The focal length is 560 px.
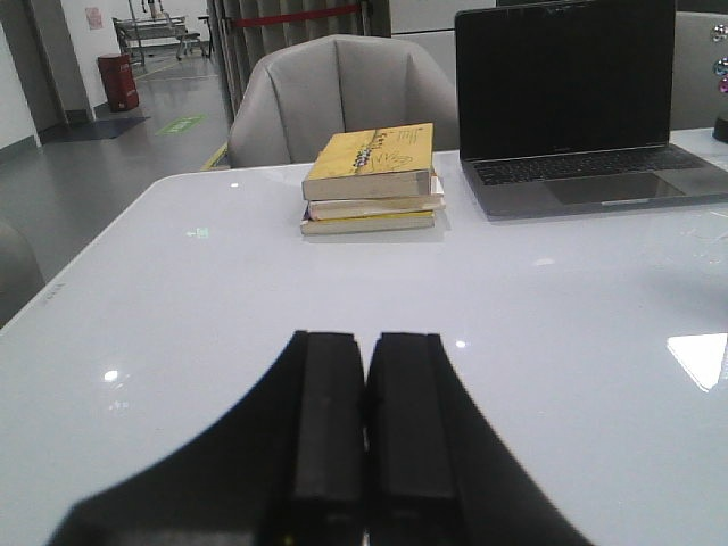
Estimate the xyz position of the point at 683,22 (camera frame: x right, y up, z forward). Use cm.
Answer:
(59.9, 42.5, 106.0)

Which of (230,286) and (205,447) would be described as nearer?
(205,447)

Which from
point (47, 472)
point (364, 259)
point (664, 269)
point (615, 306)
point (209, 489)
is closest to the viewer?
point (209, 489)

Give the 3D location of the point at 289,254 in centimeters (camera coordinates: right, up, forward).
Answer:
(-8.2, -0.7, 60.2)

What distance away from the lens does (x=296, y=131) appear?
114.5cm

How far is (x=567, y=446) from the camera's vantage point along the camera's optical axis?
1.078 feet

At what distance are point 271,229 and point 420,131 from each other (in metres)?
0.250

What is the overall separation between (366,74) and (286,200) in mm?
503

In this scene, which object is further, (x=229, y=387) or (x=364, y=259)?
(x=364, y=259)

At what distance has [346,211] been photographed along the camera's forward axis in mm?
637

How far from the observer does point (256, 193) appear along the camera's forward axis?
2.617ft

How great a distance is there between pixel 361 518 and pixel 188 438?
32.5 cm

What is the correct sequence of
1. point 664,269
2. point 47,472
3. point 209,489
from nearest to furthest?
point 209,489
point 47,472
point 664,269

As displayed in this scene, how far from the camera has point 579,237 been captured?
580 mm

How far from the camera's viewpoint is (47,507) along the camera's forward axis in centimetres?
32.0

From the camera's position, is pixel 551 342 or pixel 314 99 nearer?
pixel 551 342

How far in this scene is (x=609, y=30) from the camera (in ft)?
2.530

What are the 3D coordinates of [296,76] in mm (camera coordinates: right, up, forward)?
(-140, 348, 1137)

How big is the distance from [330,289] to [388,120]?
0.713 metres

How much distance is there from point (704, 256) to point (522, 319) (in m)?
0.205

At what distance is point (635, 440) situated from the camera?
32.8 centimetres

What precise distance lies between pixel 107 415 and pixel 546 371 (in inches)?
12.03

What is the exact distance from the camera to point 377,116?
1167 millimetres
